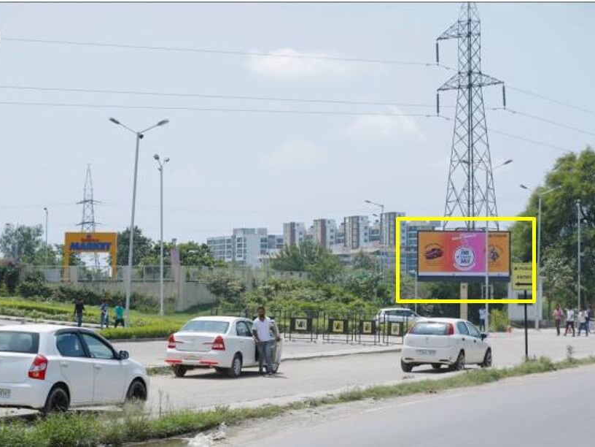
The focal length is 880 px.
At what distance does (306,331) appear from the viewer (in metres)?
45.3

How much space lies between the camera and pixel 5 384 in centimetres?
1315

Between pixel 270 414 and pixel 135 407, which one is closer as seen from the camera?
pixel 135 407

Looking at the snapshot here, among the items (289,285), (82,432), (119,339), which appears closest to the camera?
(82,432)

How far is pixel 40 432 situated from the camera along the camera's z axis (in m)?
10.7

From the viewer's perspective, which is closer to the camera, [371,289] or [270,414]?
[270,414]

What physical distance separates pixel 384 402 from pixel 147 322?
2987cm

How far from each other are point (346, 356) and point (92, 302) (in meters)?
36.1

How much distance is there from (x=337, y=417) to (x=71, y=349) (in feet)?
16.3

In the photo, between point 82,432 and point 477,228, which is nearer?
point 82,432

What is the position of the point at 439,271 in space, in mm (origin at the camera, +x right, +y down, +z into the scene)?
(9374, 3160, 58683)

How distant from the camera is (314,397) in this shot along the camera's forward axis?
18090mm

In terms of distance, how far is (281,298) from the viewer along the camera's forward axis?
6455 cm

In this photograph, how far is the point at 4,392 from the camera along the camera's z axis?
1311 centimetres

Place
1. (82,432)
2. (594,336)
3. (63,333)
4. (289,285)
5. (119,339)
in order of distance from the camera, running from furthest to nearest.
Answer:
(289,285), (594,336), (119,339), (63,333), (82,432)

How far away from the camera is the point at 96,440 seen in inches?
454

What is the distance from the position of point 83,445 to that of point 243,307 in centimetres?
4818

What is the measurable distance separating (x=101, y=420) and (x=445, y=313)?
60560 millimetres

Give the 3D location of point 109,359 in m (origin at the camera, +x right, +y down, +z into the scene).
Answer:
(-3.17, 2.30, 14.86)

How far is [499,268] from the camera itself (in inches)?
2368

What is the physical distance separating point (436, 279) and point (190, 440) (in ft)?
157

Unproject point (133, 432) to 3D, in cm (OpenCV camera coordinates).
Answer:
(-227, 289, 1219)

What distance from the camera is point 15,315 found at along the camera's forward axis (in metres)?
48.8
